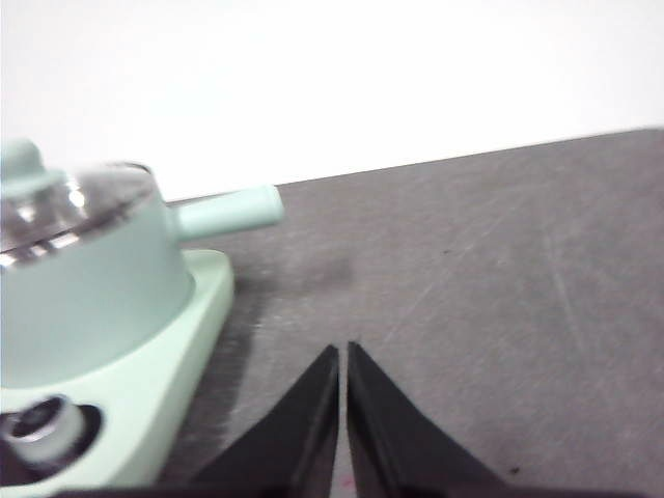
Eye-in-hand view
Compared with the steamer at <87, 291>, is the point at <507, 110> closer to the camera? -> Nope.
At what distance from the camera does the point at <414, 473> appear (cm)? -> 6.8 cm.
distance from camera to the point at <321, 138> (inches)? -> 27.7 in.
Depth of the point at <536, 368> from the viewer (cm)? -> 30.8 cm.
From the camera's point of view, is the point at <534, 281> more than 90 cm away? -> Nope.
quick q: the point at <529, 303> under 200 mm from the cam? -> Nope.
